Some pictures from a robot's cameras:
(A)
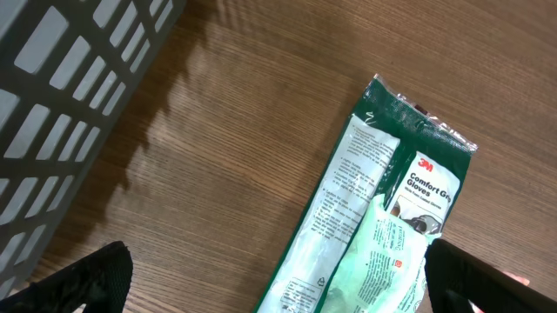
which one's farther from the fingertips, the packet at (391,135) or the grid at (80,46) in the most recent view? the packet
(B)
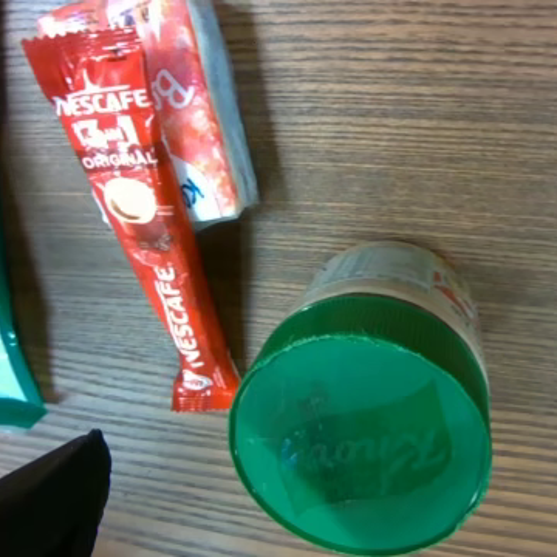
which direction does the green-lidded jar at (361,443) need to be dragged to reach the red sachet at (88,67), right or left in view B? left
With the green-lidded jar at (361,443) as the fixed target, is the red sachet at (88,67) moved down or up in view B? down
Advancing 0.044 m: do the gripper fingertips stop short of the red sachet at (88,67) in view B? yep
